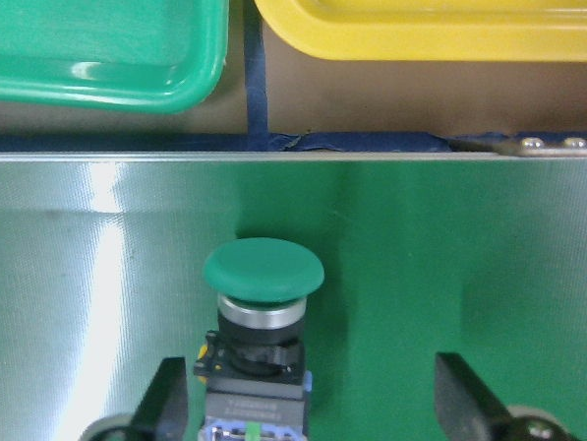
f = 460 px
1. How far does the TCP still need to travel forward to reach the level of the yellow tray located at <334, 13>?
A: 58 mm
B: 34 mm
A: 58 mm
2. Which way is the green button located at <254, 269> from the fingertips, left or right, and how far? Roughly is fine.
Left: 18 mm.
3. left/right distance from the fingertips to the yellow tray
Roughly is fine.
Right: 15 mm.
